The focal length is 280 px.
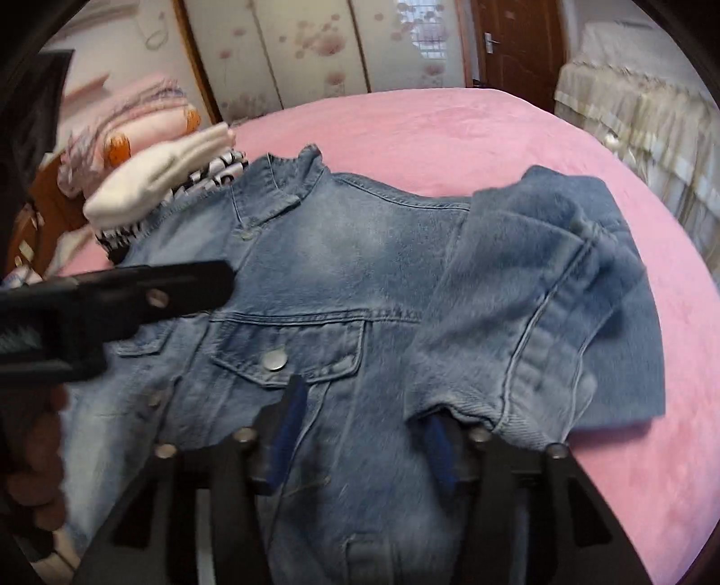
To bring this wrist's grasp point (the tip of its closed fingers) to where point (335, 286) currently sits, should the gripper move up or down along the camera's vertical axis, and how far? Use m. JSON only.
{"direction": "up", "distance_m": 0.054}

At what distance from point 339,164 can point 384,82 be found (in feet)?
5.69

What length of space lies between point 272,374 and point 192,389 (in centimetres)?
6.8

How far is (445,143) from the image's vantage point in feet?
1.27

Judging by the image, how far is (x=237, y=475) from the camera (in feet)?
0.19

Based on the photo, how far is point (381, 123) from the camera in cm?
54.4

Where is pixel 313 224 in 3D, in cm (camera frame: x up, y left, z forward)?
(8.6, 4.7, 26.6)

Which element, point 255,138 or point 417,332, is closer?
point 417,332

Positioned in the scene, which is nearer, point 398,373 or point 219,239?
point 398,373

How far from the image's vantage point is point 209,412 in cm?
15.6

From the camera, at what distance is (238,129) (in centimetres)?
111.7

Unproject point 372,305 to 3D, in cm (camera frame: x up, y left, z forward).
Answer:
(0.3, -0.8, 19.0)

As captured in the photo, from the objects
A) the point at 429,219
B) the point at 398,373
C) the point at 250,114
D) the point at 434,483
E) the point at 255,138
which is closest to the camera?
the point at 434,483

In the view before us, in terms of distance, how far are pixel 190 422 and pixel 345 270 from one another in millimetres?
165

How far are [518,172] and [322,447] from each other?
1.249 ft

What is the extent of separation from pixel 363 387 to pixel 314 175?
285mm

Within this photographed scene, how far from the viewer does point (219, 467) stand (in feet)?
0.20

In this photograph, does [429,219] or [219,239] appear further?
[219,239]

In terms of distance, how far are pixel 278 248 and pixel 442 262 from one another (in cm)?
15.5

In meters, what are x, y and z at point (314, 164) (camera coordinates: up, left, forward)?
(0.198, 0.063, 0.335)

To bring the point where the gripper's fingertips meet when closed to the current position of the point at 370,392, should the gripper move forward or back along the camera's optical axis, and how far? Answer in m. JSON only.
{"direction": "forward", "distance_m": 0.022}

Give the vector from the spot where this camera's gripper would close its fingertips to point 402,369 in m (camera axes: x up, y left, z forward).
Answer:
(0.002, -0.023, 0.027)

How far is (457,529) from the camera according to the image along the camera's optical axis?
0.09 m

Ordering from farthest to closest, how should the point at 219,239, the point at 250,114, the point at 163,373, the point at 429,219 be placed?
the point at 250,114
the point at 219,239
the point at 429,219
the point at 163,373

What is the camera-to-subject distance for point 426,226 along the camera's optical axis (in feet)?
0.77

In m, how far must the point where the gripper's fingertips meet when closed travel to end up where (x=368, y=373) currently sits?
0.03

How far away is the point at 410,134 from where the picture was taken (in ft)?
1.45
